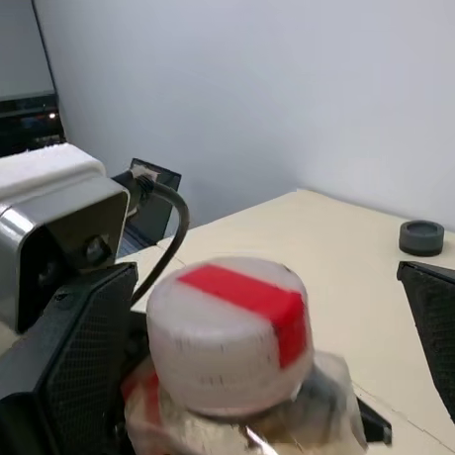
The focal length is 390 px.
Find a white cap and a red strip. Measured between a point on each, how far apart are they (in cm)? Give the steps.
White cap: pixel (229, 323), depth: about 8.6 cm
Red strip: pixel (278, 306), depth: about 9.0 cm
Gap across the image: about 1.2 cm
Depth gap = 9.0 - 8.6 = 0.4 cm
Straight-line distance = sqrt(gap across the image^2 + depth gap^2) = sqrt(1.2^2 + 0.4^2) = 1.3 cm
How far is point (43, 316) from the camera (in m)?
0.073
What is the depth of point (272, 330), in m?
0.086
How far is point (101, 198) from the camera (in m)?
0.123
